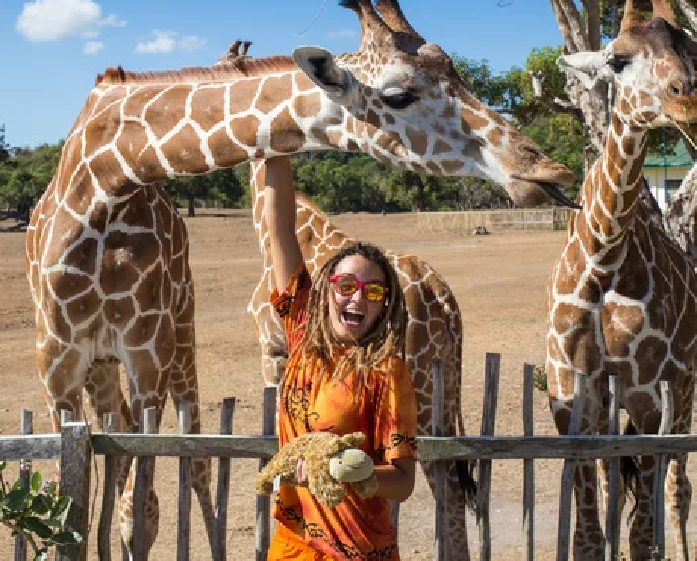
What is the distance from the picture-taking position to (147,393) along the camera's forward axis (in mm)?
4713

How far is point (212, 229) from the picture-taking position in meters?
35.0

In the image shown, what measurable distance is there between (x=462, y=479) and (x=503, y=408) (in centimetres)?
492

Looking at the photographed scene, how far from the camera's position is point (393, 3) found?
13.1 feet

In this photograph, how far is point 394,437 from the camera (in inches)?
115

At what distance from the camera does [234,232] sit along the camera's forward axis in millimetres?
33898

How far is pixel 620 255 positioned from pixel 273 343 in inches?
84.5

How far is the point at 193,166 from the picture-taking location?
13.7ft

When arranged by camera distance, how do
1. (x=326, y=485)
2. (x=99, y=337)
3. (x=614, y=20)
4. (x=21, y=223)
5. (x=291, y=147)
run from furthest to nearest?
(x=21, y=223)
(x=614, y=20)
(x=99, y=337)
(x=291, y=147)
(x=326, y=485)

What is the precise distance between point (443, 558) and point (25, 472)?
1.77m

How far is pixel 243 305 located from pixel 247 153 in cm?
1329

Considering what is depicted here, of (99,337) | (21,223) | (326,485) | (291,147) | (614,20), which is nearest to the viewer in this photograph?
(326,485)

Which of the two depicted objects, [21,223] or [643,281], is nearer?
[643,281]

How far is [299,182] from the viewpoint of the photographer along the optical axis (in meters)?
54.0

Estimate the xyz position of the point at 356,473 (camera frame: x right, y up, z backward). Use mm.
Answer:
(24, -545, -2709)

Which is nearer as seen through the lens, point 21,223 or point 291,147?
point 291,147

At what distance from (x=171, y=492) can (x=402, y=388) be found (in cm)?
447

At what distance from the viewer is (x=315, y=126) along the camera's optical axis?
3.87m

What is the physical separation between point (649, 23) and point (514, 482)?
150 inches

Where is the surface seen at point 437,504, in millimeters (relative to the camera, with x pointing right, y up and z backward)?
(377, -949, -4067)

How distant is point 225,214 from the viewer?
1806 inches

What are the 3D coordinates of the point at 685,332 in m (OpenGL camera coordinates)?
(1.77, -0.28, -4.97)
